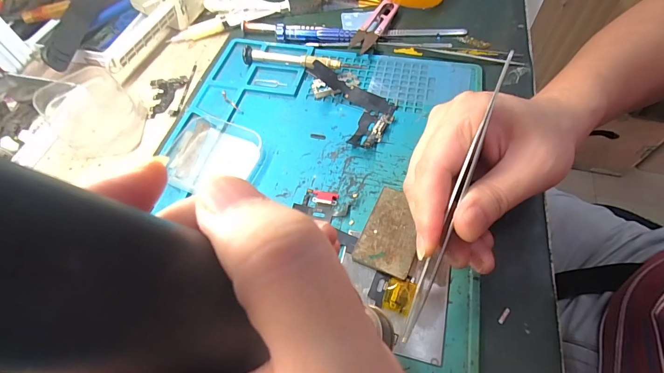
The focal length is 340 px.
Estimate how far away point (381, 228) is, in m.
0.23
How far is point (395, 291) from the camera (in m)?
0.20
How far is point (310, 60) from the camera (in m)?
0.31
